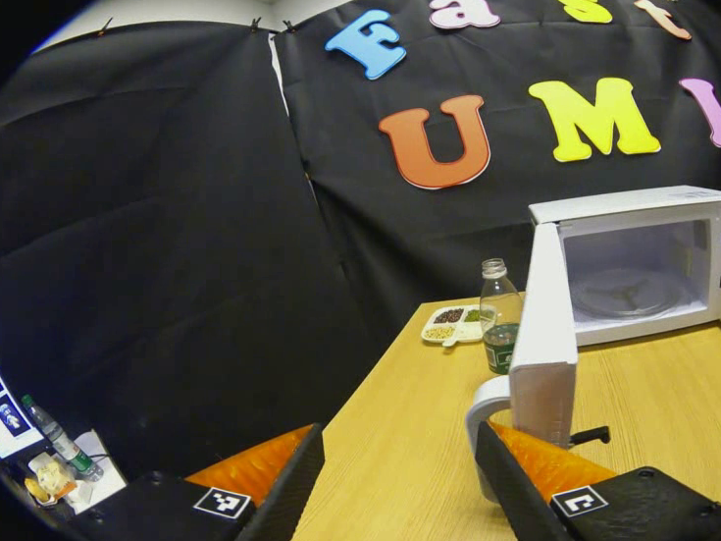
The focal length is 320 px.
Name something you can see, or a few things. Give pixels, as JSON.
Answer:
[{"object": "water bottle", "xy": [501, 317]}]

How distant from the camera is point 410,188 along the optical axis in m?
0.855

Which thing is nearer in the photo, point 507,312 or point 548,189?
point 507,312

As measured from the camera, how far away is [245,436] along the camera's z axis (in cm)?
69.9

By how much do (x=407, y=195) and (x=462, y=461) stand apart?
760 millimetres

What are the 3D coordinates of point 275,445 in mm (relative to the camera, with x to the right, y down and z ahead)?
(-40, 84, 113)

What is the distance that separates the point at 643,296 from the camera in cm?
38.7

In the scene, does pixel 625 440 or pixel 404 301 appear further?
pixel 404 301

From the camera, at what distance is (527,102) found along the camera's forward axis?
2.170 feet

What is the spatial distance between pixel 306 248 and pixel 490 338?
634mm

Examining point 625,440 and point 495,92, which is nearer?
point 625,440

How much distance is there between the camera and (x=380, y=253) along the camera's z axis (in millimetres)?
951

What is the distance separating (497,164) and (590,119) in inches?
12.96

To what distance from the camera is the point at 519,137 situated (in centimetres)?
70.2

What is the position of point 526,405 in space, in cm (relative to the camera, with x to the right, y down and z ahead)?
(7.0, 6.6, 11.0)

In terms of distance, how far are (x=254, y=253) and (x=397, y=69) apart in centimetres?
74.8

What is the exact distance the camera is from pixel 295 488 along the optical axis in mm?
90

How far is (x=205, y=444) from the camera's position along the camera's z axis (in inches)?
24.65
